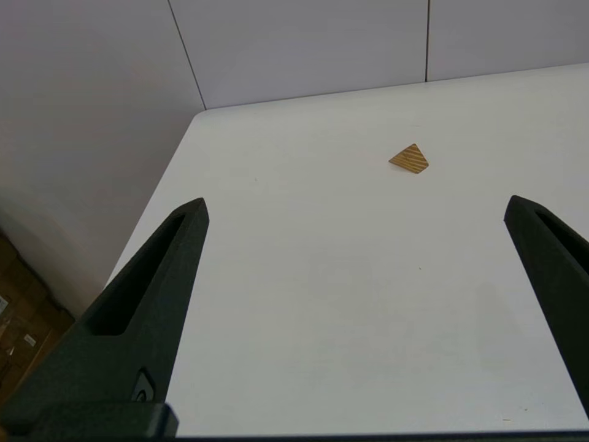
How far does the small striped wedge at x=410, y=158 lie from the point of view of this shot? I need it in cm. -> 50.4
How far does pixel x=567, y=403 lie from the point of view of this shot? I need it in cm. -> 24.9
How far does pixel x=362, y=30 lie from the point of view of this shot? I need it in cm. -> 64.0
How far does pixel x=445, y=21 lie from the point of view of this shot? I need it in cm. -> 62.1
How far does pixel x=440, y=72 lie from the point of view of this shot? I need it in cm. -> 67.6
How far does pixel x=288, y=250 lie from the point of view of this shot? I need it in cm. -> 41.8
